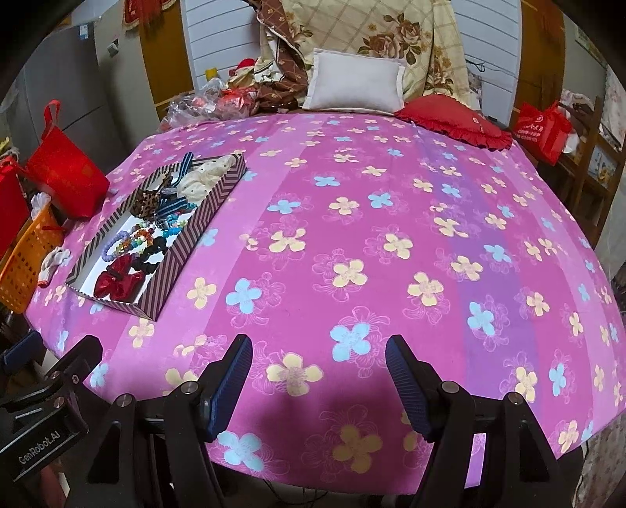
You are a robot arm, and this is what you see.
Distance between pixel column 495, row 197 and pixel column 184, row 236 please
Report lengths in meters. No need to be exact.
0.52 meters.
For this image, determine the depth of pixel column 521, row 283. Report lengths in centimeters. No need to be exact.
23 centimeters.
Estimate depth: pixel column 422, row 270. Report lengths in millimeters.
250 millimeters.
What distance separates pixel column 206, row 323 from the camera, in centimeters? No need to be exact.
22 centimeters.
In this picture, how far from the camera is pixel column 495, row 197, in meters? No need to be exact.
0.35 meters.
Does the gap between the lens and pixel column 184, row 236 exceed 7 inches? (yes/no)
Yes.
